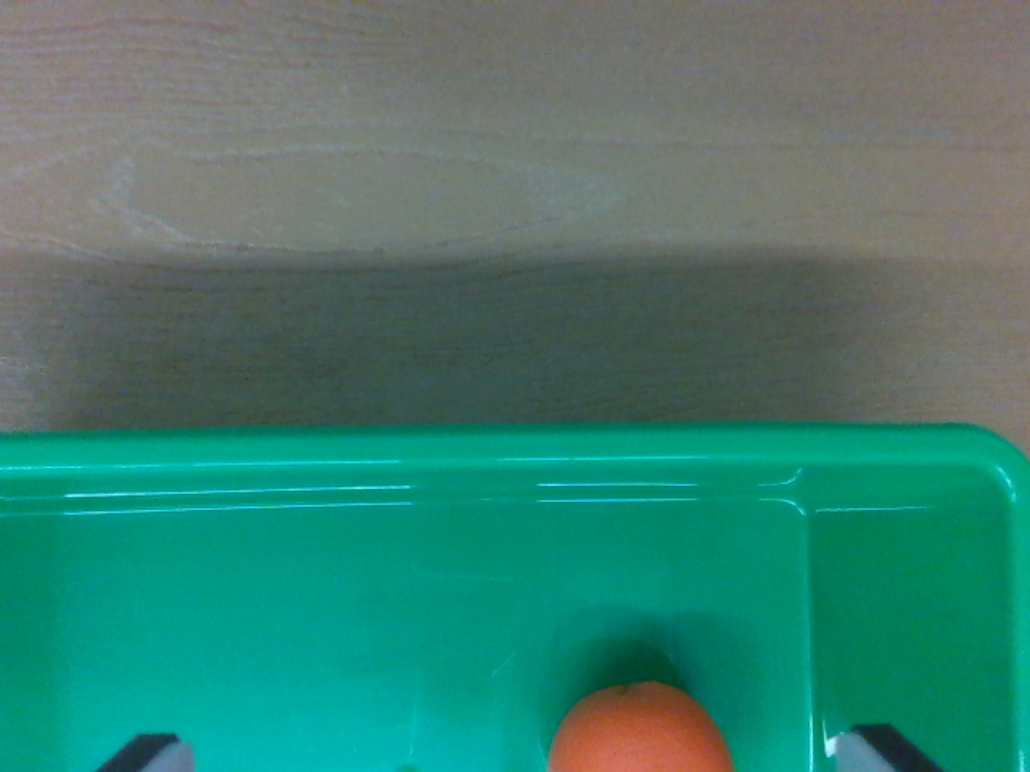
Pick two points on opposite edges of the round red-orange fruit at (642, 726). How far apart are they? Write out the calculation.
Actual span: about 6.0 cm
Endpoints: (559, 726), (716, 726)
Apparent span = 716 - 559 = 157 px
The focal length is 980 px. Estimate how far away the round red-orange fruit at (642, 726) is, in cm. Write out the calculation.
Depth = focal length * actual span / apparent span = 980 * 6.0 / 157 = 37.5 cm
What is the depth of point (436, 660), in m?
0.416
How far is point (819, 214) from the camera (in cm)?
42.7
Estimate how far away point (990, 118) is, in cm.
43.0
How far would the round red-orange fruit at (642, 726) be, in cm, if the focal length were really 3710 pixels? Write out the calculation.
Depth = focal length * actual span / apparent span = 3710 * 6.0 / 157 = 141.8 cm
